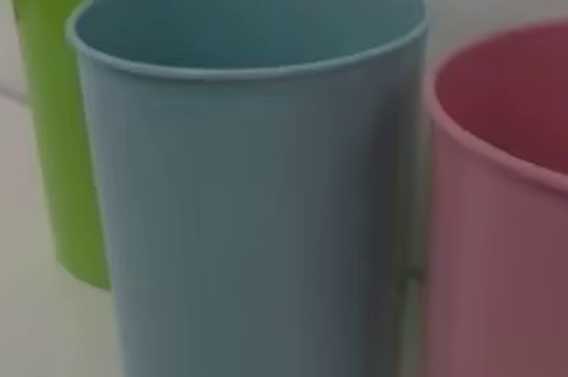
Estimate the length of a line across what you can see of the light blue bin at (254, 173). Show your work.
Physical span ≈ 14.1 cm
Edges: (105, 224), (408, 224)
Span in pixels = 408 − 105 = 303 px
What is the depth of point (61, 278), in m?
0.644
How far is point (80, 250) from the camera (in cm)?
62.6
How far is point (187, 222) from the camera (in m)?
0.394
